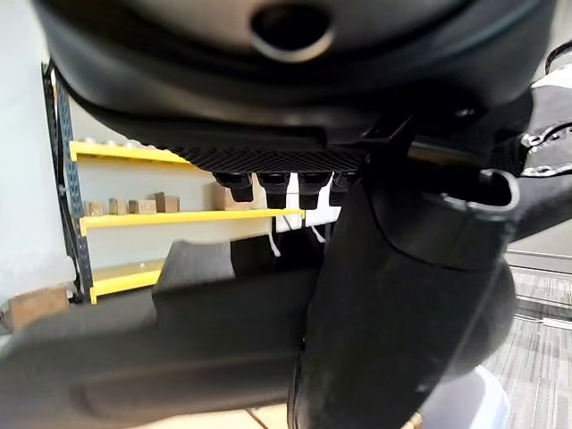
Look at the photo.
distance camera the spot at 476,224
Depth: 5.5 cm.

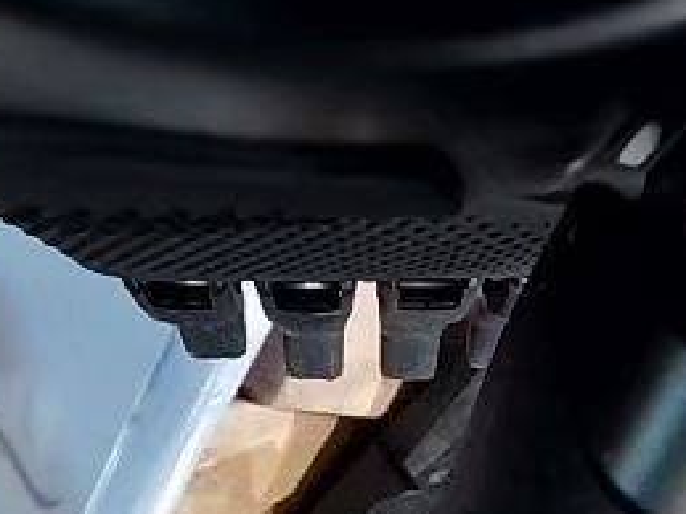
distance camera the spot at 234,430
Depth: 43.1 cm.

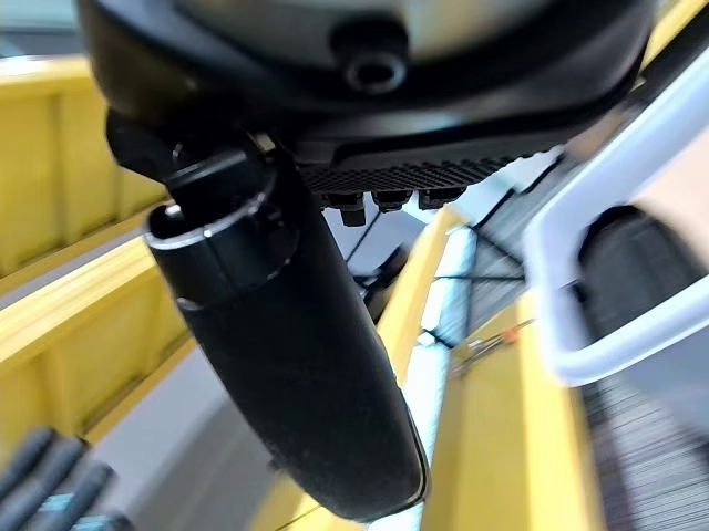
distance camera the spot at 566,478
Depth: 54.7 cm.

